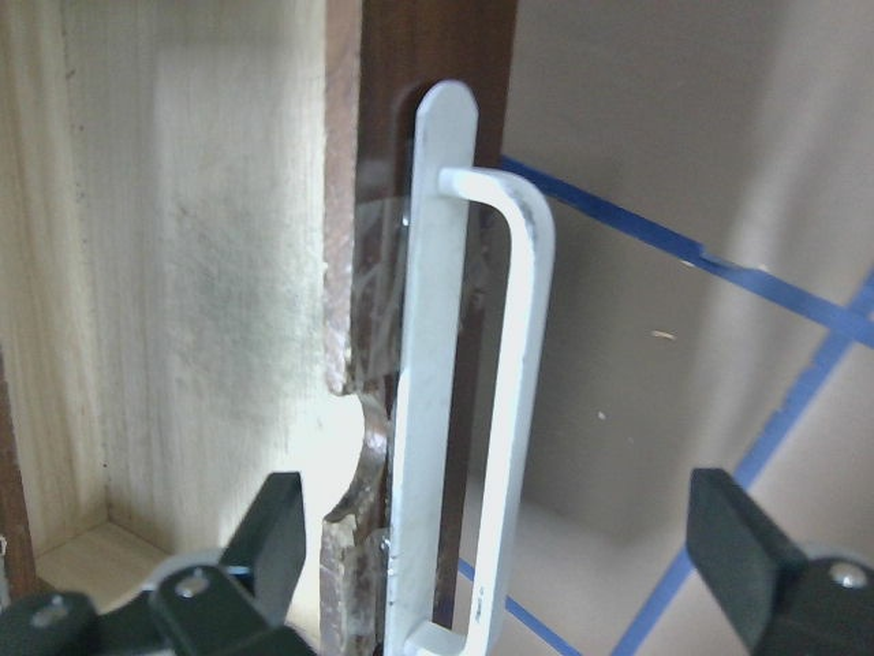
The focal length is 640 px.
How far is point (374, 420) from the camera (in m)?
0.179
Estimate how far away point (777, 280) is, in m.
0.262
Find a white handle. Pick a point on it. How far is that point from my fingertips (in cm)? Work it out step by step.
Where the fingertips would meet: pixel (493, 480), depth ~ 15.9 cm
White handle: pixel (447, 183), depth ~ 16.0 cm
Ahead = object depth - fingertip depth = 16.0 - 15.9 = 0.1 cm
Right of the fingertips ~ -1.2 cm
Down from the fingertips ~ -7.4 cm
Total distance = sqrt(ahead**2 + right**2 + down**2) = sqrt(0.1**2 + (-1.2)**2 + (-7.4)**2) = 7.5 cm
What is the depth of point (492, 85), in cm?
17.9
